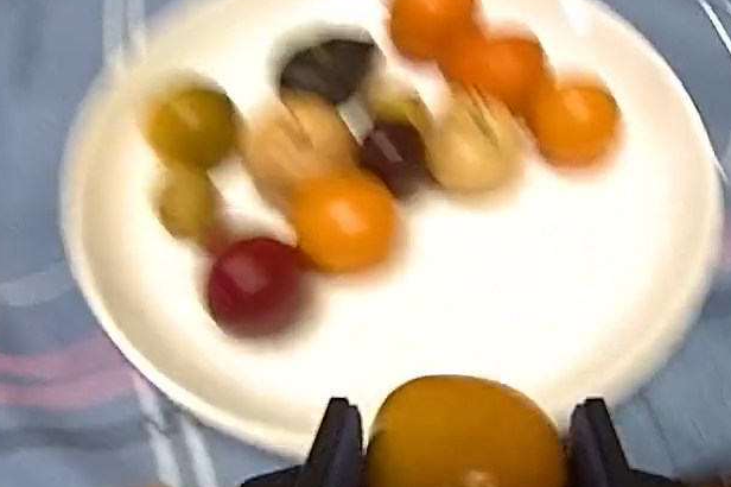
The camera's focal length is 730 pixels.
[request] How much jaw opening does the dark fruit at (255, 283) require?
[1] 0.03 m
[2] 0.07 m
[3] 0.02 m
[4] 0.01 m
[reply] [1] 0.03 m
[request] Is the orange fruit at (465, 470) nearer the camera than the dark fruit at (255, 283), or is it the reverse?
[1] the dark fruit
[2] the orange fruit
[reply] [2] the orange fruit
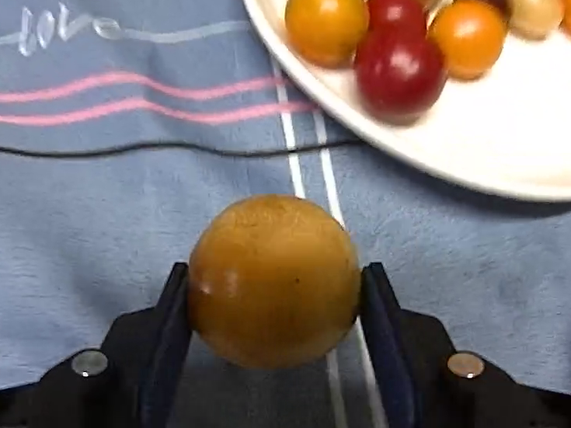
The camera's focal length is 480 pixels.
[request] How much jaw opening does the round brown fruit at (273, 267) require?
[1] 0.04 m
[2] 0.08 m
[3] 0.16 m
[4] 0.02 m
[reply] [1] 0.04 m
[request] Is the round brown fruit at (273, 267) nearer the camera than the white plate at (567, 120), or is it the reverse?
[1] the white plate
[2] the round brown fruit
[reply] [2] the round brown fruit
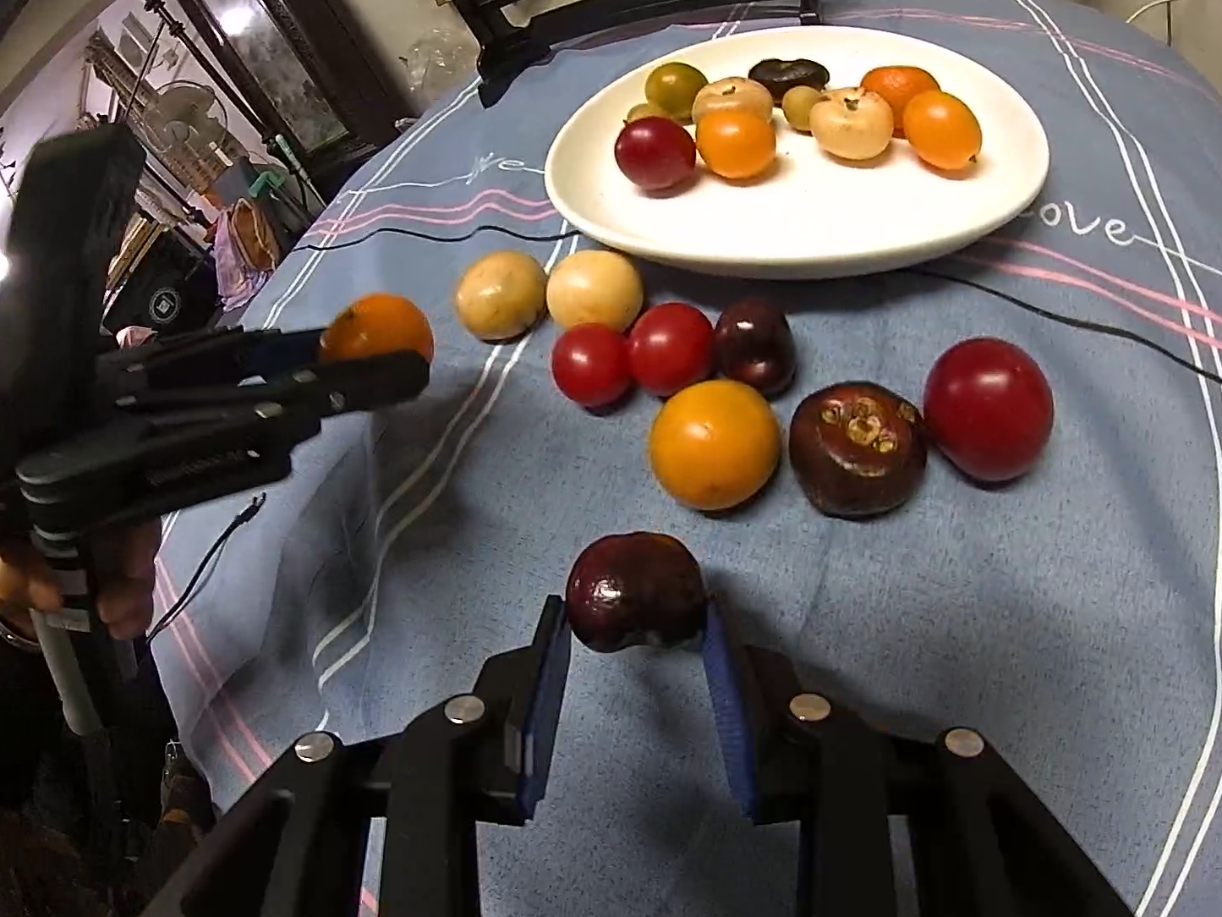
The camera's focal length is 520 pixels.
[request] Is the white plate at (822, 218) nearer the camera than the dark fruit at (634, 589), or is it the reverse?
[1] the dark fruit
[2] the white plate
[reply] [1] the dark fruit
